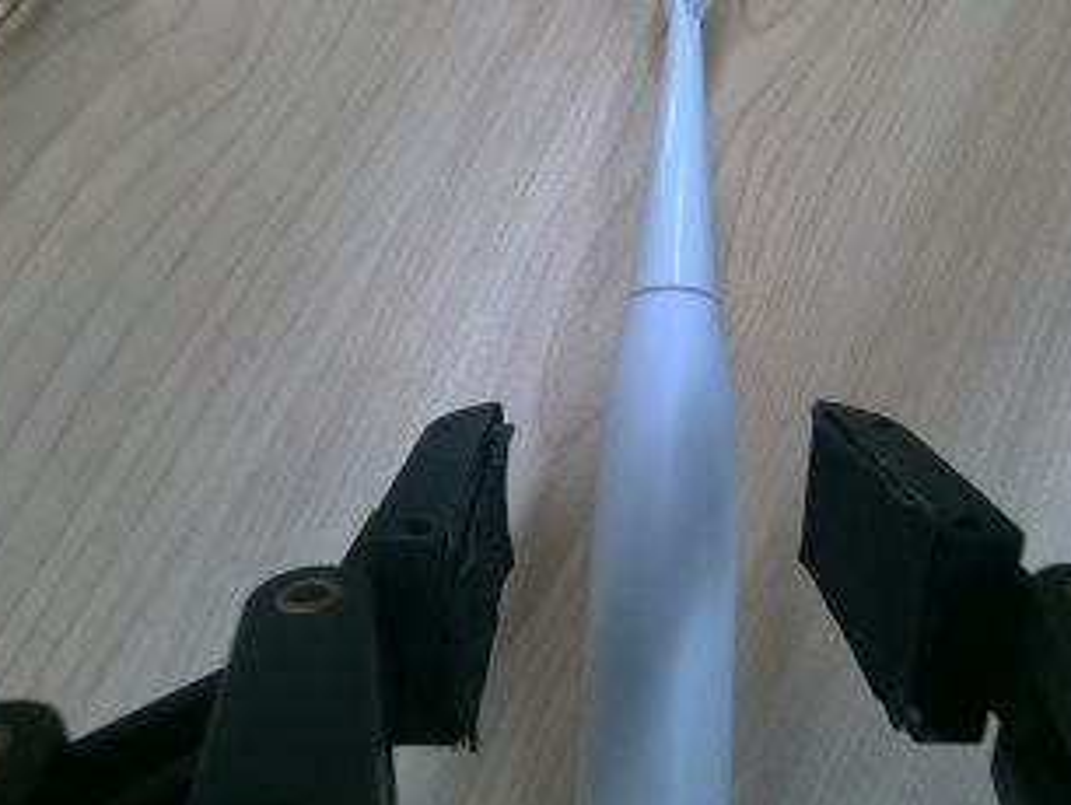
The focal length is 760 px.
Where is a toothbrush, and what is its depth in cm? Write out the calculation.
Position in the image: (659, 610)
Edges: (605, 419), (731, 422)
Apparent size = sqrt((731 - 605)^2 + (422 - 419)^2) = 126 px
Actual size ≈ 2.1 cm
Depth = focal length * actual size / apparent size = 760 * 2.1 / 126 = 12.7 cm
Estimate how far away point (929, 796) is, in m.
0.14
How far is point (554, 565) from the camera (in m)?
0.14
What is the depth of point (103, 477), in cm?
14.0
